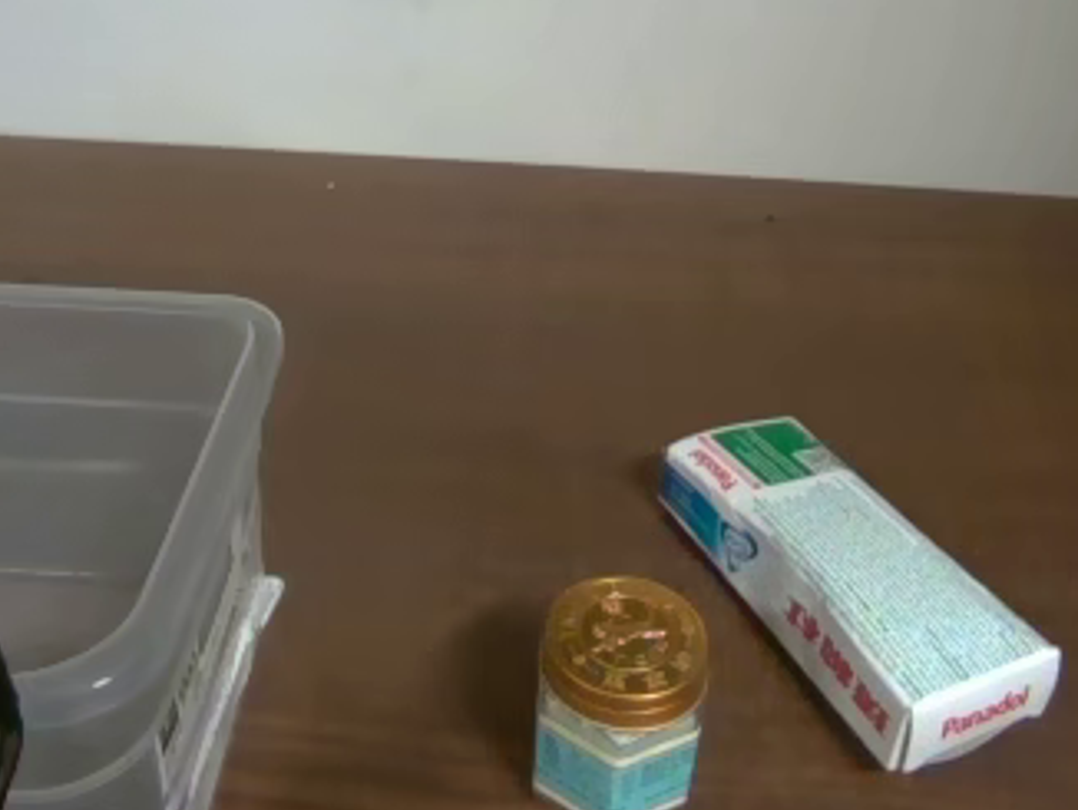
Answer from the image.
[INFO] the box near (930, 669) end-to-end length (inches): 4.9
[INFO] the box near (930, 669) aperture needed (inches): 2.0
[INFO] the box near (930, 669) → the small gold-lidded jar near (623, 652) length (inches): 3.4
